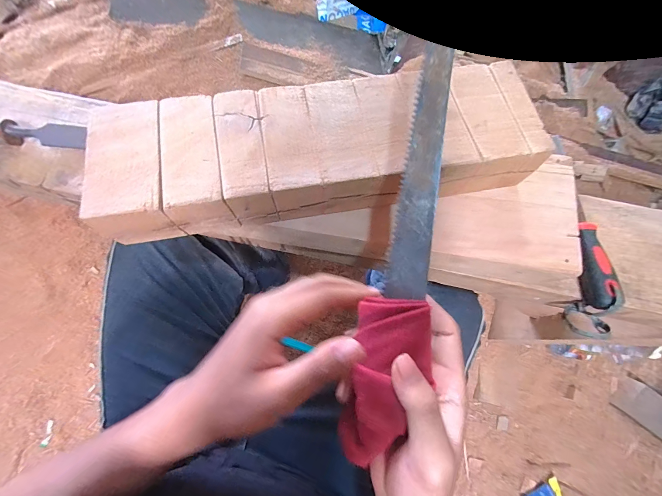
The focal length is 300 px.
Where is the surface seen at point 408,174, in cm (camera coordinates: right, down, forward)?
(5.3, -5.0, 20.5)

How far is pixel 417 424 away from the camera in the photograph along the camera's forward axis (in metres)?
0.172

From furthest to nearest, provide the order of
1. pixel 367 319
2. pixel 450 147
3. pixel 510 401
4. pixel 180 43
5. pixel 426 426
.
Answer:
pixel 510 401, pixel 180 43, pixel 450 147, pixel 367 319, pixel 426 426

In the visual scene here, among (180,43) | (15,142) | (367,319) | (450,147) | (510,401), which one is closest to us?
(367,319)

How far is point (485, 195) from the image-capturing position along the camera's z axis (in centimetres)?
33.7

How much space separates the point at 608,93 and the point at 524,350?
1144 mm

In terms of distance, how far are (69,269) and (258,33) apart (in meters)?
0.964

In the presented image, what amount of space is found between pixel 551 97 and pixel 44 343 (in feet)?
6.344

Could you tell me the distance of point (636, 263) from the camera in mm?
372

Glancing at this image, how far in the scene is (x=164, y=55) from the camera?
756mm

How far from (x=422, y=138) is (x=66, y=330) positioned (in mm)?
1317

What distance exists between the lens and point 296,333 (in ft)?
0.657

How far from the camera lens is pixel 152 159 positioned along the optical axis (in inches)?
10.43

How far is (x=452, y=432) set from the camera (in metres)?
0.190

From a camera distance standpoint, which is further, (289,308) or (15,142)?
(15,142)

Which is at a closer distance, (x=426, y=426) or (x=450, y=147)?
(x=426, y=426)

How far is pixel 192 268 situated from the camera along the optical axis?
0.470 metres

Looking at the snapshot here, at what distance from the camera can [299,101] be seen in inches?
11.41

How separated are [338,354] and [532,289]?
1.022ft

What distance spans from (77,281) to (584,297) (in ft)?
4.410

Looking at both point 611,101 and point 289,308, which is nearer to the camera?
point 289,308

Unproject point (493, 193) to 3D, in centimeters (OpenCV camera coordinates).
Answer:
(18.3, -6.1, 33.8)

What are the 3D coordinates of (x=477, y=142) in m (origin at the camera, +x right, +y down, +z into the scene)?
(0.138, -0.099, 0.282)
